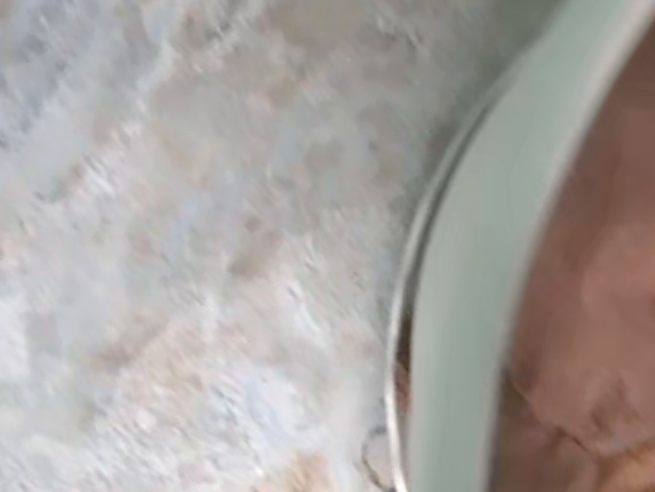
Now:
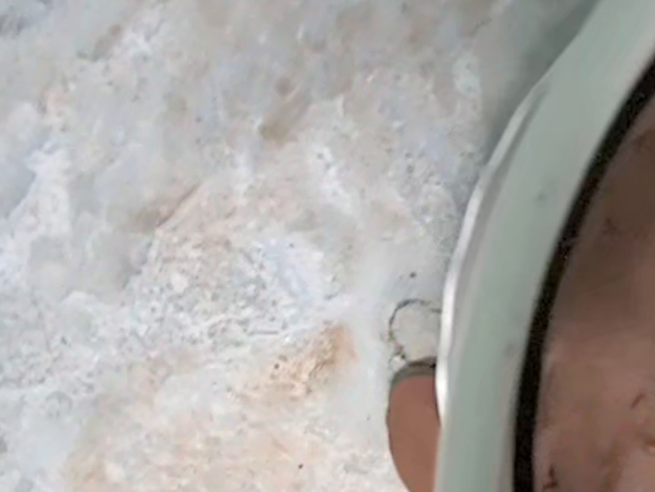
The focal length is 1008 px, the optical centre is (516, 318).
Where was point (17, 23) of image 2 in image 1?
out of view
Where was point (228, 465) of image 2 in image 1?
out of view
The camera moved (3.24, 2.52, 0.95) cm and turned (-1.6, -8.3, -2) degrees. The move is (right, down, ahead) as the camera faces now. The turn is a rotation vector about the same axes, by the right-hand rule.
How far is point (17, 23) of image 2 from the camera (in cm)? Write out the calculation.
Same point in image 1: out of view, so can't triangulate
Depth by eye: about 27.6 cm
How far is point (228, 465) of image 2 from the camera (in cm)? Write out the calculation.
Same point in image 1: out of view, so can't triangulate
Depth by eye: about 28.8 cm
